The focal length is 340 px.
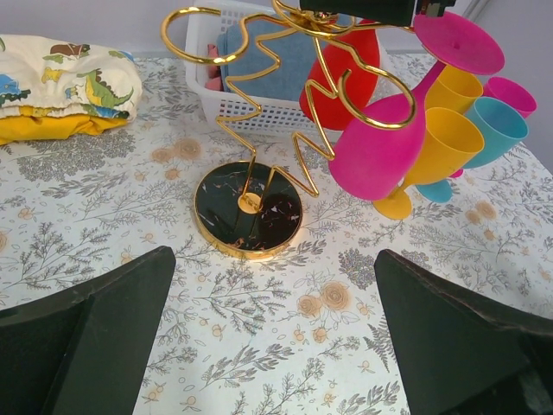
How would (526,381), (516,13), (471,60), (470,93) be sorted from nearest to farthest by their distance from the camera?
(526,381) → (471,60) → (470,93) → (516,13)

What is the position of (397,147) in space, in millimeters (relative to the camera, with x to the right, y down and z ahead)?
(112, -60, 314)

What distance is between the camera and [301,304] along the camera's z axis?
433mm

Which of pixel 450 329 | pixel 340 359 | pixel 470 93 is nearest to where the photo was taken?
pixel 450 329

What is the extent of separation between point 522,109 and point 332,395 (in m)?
0.521

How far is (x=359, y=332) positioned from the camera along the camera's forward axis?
431 millimetres

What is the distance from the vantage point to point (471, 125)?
1.470ft

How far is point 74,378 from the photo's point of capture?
7.8cm

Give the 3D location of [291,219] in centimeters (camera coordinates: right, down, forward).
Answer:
(1.8, 1.0, 47.6)

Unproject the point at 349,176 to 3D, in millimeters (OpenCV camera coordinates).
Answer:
(76, -37, 359)

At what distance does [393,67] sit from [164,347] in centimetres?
77.3

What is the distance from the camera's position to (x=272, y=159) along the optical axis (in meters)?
0.556

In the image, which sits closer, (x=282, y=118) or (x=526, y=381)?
(x=526, y=381)

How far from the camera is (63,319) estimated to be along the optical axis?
74 mm

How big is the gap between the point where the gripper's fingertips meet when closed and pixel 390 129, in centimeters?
18.4

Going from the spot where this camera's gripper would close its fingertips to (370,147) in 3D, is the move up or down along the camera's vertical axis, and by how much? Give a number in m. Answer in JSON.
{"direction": "up", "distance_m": 0.081}

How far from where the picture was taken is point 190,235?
0.450 meters

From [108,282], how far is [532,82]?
972 millimetres

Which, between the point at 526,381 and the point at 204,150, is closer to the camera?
the point at 526,381

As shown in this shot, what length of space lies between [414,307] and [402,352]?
2.1 cm

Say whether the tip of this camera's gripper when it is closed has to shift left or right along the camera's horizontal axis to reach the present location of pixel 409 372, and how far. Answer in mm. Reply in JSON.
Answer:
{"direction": "right", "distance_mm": 47}

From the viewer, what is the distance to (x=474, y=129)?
1.462ft

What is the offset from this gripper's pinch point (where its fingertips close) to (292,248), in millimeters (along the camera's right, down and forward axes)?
(23, 33, 325)

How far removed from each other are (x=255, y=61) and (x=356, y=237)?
33.7 centimetres

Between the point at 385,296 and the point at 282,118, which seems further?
the point at 282,118

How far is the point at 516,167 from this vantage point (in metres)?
0.700

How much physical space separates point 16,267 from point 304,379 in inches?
13.95
